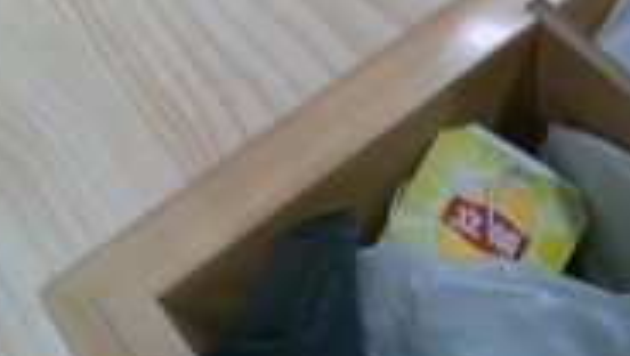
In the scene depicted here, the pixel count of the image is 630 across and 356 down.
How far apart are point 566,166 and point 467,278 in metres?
0.030

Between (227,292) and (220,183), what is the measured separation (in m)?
0.015

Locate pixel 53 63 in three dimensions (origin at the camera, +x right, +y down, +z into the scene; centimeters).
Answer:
(-7.1, -3.2, 22.6)

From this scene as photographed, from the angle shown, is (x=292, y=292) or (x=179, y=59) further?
(x=179, y=59)

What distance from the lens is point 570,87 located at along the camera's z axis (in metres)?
0.108

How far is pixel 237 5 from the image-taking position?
22.2cm

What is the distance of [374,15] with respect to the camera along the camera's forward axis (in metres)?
0.209

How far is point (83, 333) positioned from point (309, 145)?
37mm

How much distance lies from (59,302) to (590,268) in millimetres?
75

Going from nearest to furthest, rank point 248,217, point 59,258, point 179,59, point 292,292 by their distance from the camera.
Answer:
point 292,292, point 248,217, point 59,258, point 179,59

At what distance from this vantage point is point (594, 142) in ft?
0.342

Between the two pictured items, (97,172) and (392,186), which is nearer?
(392,186)

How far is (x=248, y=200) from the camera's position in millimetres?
102

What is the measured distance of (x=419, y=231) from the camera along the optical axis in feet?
0.344

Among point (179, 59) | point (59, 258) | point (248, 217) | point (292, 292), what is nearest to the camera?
point (292, 292)

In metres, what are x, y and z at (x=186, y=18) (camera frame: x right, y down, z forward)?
(-0.035, -0.045, 0.223)

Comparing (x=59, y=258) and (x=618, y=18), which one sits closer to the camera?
(x=618, y=18)

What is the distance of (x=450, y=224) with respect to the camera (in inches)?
4.11

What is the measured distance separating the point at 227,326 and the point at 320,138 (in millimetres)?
39

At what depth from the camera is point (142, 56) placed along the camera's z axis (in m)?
0.220

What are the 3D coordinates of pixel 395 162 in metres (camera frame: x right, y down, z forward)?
(0.012, -0.002, 0.107)

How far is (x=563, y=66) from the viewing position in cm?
10.7
